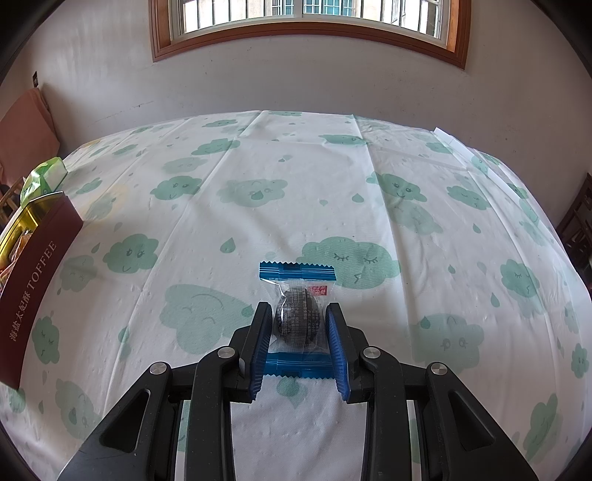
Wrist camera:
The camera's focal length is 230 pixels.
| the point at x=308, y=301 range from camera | 11 cm |
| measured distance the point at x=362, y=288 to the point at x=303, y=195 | 10 cm |
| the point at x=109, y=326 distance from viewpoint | 12 cm |
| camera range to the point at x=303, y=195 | 20 cm |
